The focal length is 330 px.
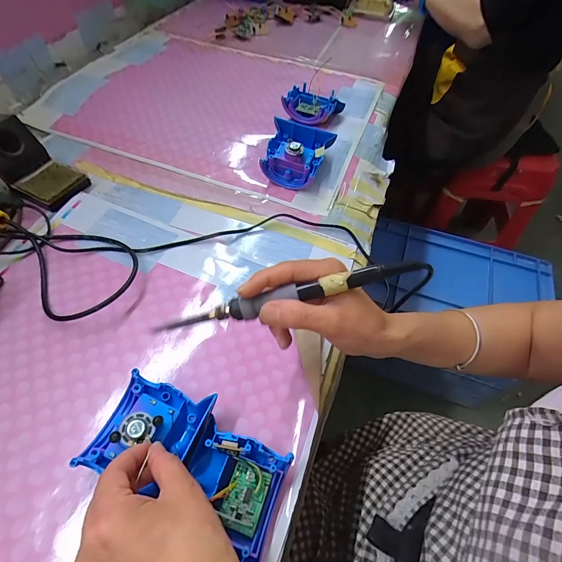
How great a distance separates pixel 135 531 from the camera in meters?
0.180

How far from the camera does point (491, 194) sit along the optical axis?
104.1 centimetres

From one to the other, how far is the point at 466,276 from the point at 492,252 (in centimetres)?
9.2

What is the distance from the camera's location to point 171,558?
6.95 inches

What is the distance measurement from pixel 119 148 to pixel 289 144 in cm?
27.2

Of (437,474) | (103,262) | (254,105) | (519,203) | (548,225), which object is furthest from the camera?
(548,225)

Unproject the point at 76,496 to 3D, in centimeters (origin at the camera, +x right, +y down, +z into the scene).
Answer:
(-16.6, 17.5, 27.2)

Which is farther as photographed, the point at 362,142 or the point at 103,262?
the point at 362,142

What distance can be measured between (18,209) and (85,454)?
1.102 ft

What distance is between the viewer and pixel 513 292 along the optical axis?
35.18 inches

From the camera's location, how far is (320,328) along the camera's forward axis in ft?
0.809

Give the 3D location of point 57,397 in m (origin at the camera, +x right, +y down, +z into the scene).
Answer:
(-0.210, 0.109, 0.314)

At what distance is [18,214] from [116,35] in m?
0.488

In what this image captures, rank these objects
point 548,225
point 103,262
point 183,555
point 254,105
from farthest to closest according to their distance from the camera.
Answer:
point 548,225 > point 254,105 > point 103,262 > point 183,555

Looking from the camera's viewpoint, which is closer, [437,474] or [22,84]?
[437,474]

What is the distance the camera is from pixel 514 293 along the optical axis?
2.930 ft

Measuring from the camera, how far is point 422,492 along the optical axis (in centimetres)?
35.3

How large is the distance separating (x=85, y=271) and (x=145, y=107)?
1.060 feet

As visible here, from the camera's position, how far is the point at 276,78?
2.153 feet

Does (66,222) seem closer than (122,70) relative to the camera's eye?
Yes

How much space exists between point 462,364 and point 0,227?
53.4 centimetres

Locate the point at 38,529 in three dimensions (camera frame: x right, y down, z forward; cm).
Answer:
(-18.8, 19.3, 26.0)

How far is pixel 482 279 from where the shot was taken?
2.963 feet
